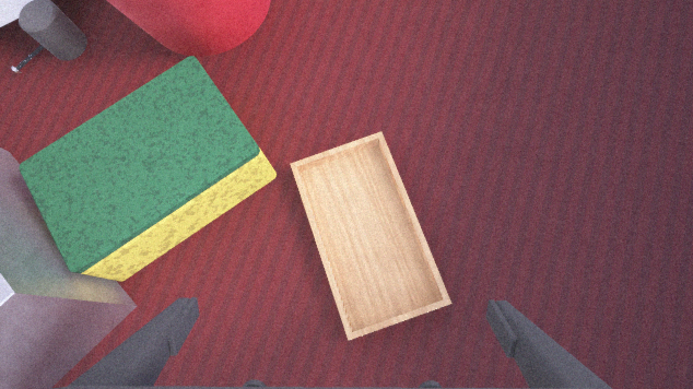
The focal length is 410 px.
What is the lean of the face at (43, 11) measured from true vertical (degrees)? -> 90 degrees
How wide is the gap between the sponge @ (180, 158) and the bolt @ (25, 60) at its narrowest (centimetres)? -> 9.2 cm
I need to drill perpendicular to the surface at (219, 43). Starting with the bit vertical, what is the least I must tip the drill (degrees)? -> 78 degrees
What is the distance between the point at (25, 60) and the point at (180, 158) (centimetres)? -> 15.8 cm
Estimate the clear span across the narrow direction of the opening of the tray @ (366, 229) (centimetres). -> 4.6 cm
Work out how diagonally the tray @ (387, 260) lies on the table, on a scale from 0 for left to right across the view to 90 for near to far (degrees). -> 71 degrees
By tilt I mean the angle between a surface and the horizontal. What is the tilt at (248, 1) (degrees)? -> 78 degrees
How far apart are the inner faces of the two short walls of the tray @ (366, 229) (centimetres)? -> 9.0 cm
